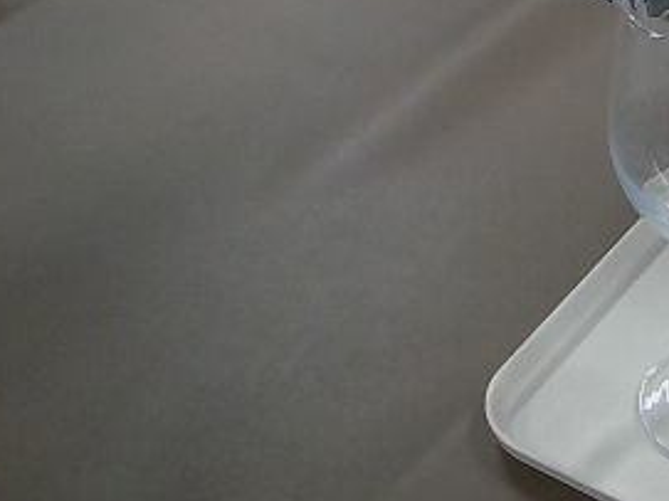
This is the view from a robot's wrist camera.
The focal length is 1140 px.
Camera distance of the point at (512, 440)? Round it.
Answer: 0.48 meters
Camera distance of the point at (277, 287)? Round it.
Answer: 0.61 meters
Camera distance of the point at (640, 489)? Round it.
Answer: 0.46 meters
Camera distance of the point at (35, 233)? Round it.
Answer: 0.69 meters
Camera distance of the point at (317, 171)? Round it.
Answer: 0.69 meters
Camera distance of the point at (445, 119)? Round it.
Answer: 0.70 meters
